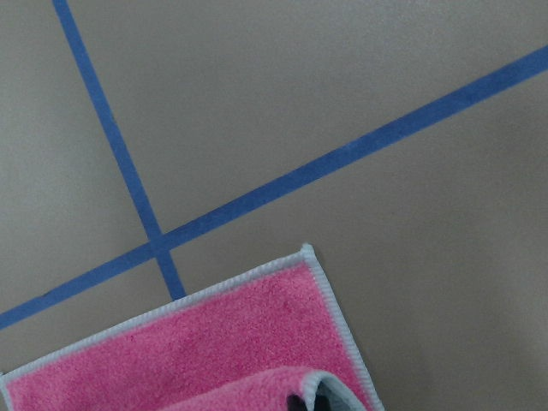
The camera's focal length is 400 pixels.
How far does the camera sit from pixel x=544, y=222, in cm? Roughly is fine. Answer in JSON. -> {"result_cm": 18}
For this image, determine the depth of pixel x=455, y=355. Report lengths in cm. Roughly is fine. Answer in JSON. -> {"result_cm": 19}
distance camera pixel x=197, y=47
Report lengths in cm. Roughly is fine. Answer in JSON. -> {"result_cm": 23}
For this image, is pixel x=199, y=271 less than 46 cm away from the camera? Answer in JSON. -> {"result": true}
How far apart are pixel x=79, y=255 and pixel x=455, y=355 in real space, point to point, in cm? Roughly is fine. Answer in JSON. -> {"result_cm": 23}
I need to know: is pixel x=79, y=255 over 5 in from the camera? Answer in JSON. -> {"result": true}
